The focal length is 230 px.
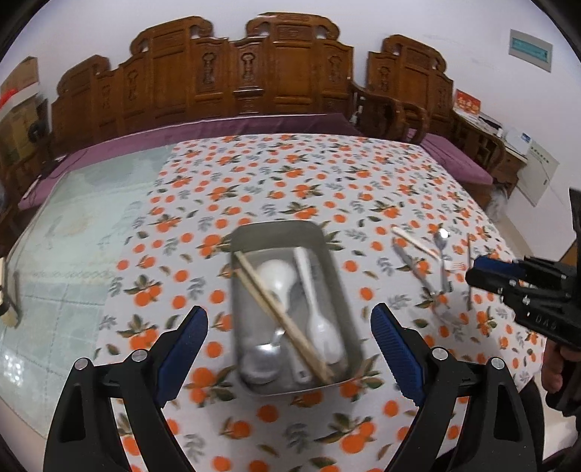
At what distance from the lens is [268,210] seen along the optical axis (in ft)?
1.32

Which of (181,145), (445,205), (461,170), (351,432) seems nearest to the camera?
(351,432)

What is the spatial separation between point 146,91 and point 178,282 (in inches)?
51.98

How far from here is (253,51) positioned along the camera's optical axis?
950 millimetres

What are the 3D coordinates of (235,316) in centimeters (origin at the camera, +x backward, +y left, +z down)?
(-24.9, 6.4, 9.3)

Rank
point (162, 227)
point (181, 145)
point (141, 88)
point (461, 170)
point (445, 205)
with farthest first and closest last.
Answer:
point (141, 88), point (461, 170), point (181, 145), point (445, 205), point (162, 227)

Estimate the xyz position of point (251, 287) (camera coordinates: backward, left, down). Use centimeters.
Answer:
(-28.8, 5.0, 6.5)

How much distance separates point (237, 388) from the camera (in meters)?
0.20

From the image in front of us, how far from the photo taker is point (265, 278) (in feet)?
0.91

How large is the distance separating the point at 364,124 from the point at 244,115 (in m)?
0.65

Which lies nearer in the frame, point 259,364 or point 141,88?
point 259,364

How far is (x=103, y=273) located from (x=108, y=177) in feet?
1.24

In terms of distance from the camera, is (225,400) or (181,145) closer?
(225,400)

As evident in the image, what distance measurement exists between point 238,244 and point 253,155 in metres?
0.33

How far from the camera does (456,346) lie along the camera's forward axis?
0.765 ft

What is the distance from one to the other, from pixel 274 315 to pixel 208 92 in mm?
1260

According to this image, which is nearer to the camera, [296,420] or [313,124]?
[296,420]

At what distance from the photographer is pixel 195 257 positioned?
322 millimetres

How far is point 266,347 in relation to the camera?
22.8 cm

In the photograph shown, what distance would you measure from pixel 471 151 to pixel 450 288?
1345mm

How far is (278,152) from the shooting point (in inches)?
22.23

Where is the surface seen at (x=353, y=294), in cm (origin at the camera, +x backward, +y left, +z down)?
(-29.4, -8.5, 7.8)

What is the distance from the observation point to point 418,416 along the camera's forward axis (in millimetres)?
43
